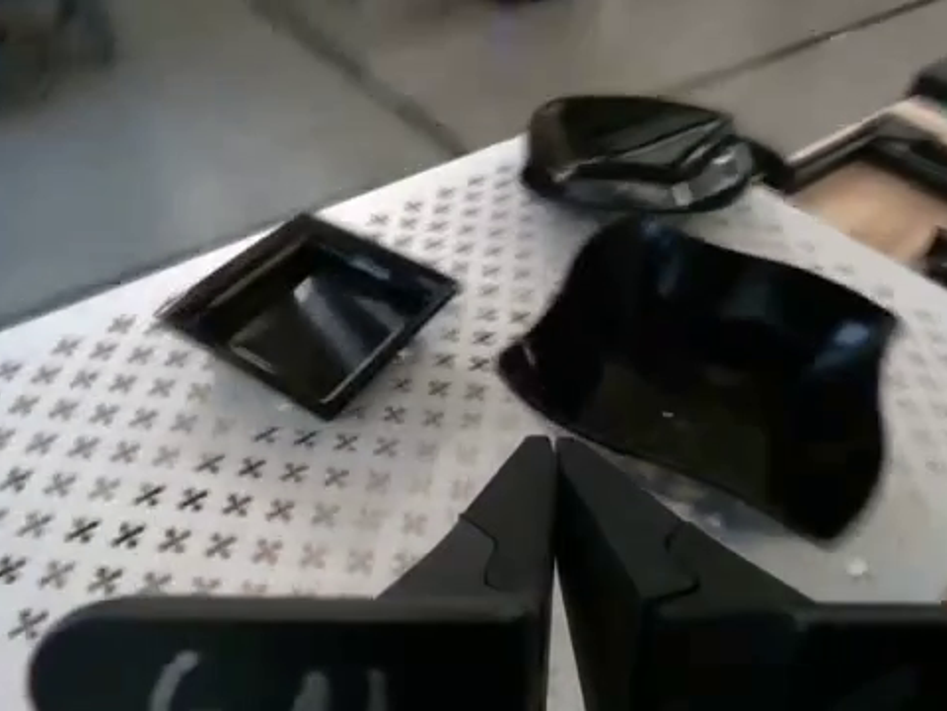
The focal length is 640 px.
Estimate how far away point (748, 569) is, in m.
0.06
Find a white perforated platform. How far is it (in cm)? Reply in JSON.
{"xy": [111, 473], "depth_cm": 16.8}
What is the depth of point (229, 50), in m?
2.62
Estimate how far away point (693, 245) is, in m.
0.20
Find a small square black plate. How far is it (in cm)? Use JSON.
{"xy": [316, 305], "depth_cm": 20.3}
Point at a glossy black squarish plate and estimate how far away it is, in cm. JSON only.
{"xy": [699, 356], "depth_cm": 20.2}
